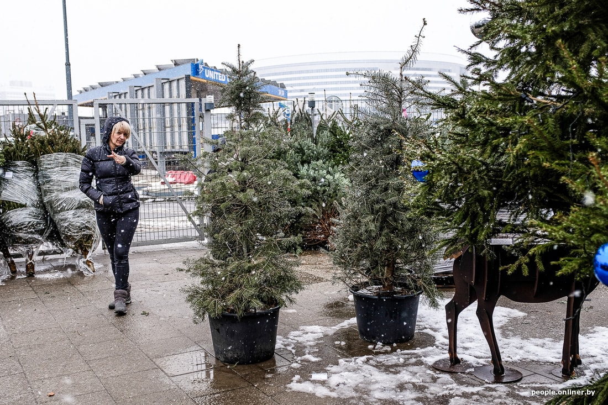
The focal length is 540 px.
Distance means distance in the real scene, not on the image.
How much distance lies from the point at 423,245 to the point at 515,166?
2.33 metres

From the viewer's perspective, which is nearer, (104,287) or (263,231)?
(263,231)

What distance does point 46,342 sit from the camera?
5156 millimetres

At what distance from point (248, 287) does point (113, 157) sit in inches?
105

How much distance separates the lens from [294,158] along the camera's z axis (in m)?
9.91

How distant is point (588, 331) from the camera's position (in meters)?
5.32

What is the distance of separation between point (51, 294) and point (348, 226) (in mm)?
4117

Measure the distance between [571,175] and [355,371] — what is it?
262 centimetres

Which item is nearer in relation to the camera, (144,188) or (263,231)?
(263,231)

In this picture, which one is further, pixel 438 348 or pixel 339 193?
pixel 339 193

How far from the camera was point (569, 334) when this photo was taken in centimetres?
413

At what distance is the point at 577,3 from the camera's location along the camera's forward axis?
8.48ft

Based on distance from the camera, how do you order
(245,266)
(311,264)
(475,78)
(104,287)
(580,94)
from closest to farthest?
(580,94) → (475,78) → (245,266) → (104,287) → (311,264)

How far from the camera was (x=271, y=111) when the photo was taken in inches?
478

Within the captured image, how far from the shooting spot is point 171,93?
1305 cm

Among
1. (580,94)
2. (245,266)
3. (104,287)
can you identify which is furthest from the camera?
(104,287)

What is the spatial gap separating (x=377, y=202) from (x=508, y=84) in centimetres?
239

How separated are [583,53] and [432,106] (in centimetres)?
103

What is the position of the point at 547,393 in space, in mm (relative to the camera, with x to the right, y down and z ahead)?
(1739, 1362, 3883)

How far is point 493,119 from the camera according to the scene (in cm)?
279

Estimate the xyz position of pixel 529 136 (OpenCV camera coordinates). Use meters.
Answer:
(1.02, -0.30, 2.47)

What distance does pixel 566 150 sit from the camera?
2.52 m

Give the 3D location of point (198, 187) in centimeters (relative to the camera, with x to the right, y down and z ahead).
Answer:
(-95, -13, 488)
